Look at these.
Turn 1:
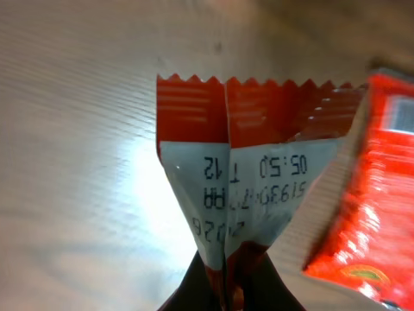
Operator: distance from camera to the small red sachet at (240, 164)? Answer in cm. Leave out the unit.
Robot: 6.6
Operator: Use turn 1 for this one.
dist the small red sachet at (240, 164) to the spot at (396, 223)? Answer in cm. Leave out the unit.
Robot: 15.4
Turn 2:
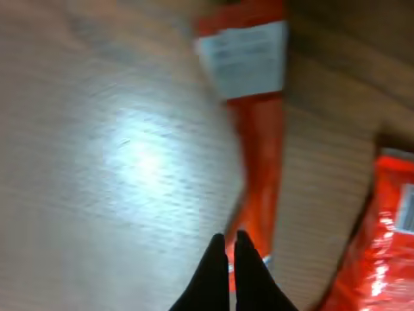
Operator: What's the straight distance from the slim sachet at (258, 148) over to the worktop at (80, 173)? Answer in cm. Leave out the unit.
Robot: 8.7
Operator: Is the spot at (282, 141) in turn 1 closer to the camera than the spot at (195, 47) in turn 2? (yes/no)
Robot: yes
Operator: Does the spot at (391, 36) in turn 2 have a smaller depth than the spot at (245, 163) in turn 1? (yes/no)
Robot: no
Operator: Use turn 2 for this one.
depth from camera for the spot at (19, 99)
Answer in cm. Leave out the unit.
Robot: 12.6
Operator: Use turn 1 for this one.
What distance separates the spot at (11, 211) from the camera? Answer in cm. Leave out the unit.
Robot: 22.8
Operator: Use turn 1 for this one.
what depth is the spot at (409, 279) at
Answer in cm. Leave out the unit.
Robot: 18.0
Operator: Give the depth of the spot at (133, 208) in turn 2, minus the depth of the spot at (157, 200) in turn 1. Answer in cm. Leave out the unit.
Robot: -6.4
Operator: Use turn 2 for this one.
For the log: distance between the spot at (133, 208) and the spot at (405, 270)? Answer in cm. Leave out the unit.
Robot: 13.5
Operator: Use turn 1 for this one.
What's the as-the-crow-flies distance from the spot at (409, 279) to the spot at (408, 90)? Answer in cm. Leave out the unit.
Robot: 12.6
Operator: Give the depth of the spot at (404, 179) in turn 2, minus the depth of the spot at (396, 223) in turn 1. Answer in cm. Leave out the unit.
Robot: -5.0
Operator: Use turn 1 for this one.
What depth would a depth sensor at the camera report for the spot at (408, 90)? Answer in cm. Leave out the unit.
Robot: 15.4
